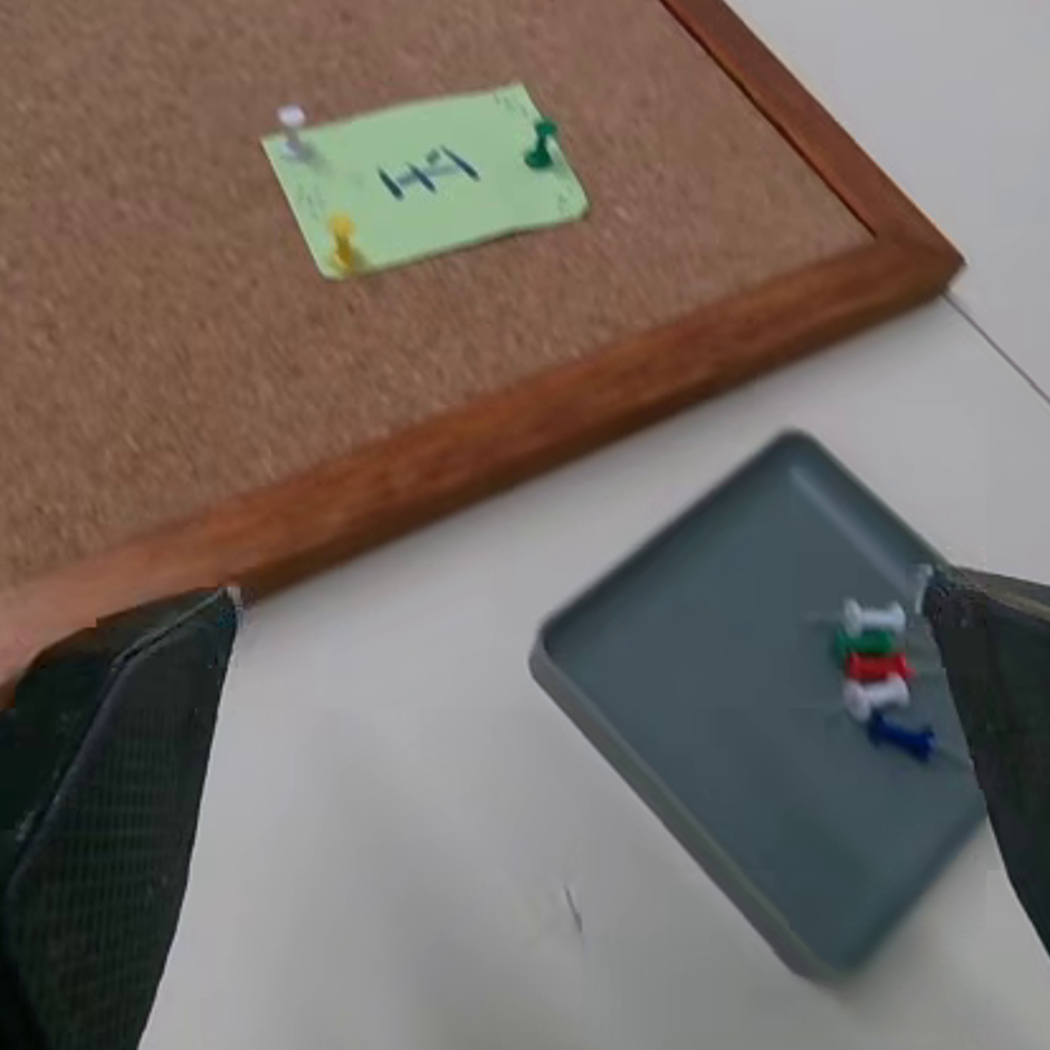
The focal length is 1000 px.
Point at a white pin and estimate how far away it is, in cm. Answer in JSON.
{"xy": [289, 115], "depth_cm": 25.4}
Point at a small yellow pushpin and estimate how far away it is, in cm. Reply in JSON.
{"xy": [340, 226], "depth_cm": 24.6}
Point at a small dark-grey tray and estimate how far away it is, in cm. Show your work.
Position in the image: (689, 664)
Opposite edges: (661, 532), (947, 856)
Size in the image = √((947 − 661)² + (856 − 532)²) = 432 px
Actual size ≈ 8.8 cm
Depth = focal length × actual size / size in the image = 1000 × 8.8 / 432 = 20.4 cm
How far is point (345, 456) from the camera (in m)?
0.215
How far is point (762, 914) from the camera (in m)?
0.190
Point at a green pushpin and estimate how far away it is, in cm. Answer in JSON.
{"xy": [537, 158], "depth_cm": 26.5}
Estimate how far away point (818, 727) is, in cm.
20.7
